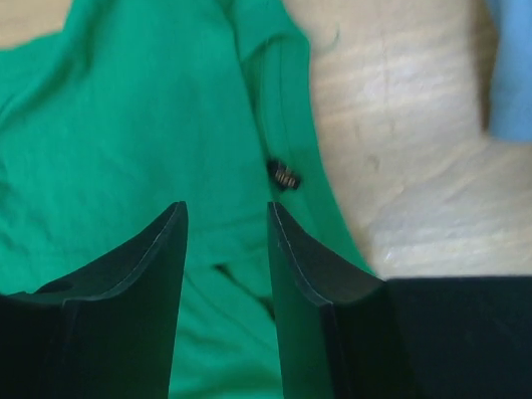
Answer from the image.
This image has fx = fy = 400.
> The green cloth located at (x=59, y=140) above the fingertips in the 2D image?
yes
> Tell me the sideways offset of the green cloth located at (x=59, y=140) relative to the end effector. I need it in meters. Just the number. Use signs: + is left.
0.098
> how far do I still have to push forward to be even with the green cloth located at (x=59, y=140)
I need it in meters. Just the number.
0.074
